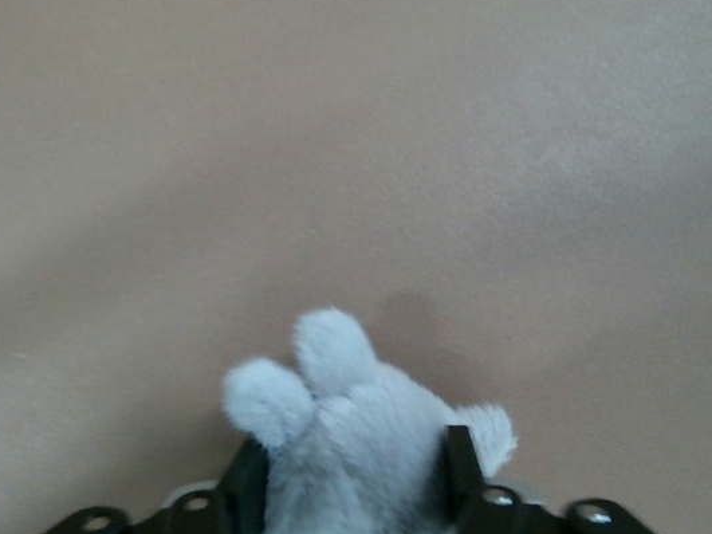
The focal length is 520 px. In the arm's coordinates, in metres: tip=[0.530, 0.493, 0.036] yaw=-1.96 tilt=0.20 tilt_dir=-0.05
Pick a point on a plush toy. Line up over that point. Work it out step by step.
Plush toy: at (350, 430)
Where the gripper would land: (358, 450)
Gap right in the picture ≈ -0.001 m
Gap up in the picture ≈ 0.008 m
Picture right, in the arm's axes = (cos(yaw), sin(yaw)) = (cos(-1.96), sin(-1.96)) = (-0.379, -0.925)
Picture up, in the arm's axes = (-sin(yaw), cos(yaw)) = (0.925, -0.379)
Move = gap right × picture right + gap up × picture up = -0.001 × (-0.379, -0.925) + 0.008 × (0.925, -0.379) = (0.008, -0.002) m
Goal = tip + move = (0.530, 0.493) + (0.008, -0.002) = (0.538, 0.491) m
Length of the move = √(0.008² + (-0.002)²) = 0.008 m
Already lined up (within 0.02 m)? 0.008 < 0.02, so yes
